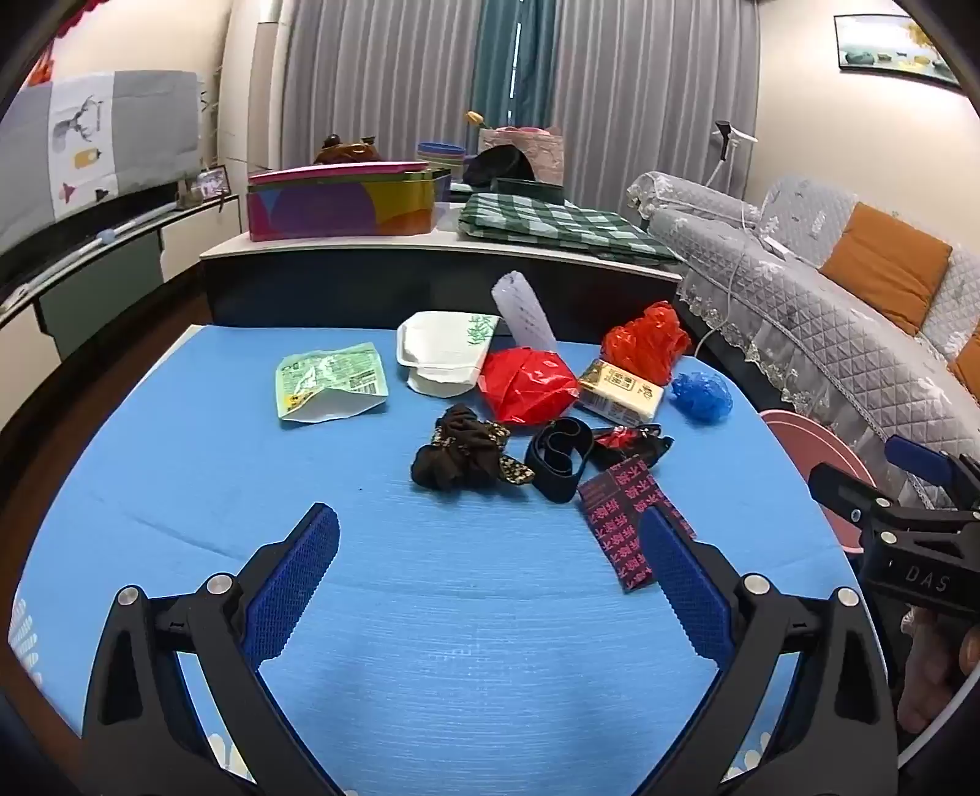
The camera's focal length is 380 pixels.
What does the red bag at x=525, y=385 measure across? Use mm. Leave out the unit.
79

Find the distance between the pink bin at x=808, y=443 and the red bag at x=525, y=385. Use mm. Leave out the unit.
466

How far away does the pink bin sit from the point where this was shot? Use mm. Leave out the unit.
411

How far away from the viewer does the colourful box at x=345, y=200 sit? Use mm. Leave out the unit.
358

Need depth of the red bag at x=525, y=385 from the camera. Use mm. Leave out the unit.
295

